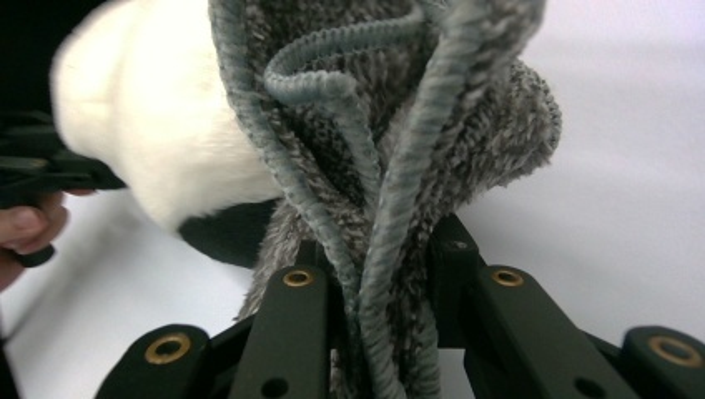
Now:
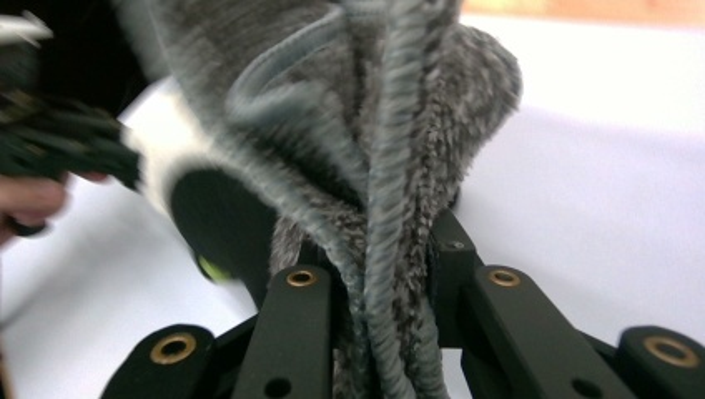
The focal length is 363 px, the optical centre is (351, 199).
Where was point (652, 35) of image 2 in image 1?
out of view
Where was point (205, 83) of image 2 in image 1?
moved
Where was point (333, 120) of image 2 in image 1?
moved
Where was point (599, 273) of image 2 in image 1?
[599, 168]
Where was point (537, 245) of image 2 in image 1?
hidden
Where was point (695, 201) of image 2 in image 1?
out of view
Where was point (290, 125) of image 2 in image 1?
moved
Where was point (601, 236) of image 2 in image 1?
[598, 125]
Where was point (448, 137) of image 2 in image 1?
moved
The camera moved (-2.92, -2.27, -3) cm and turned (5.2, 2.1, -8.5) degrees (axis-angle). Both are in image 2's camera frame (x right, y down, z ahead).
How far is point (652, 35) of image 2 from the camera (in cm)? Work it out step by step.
Match in image 1: out of view, so can't triangulate
Estimated depth ~ 25.3 cm
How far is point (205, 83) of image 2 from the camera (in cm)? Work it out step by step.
Match in image 1: it moved, so can't triangulate
Estimated depth ~ 7.6 cm
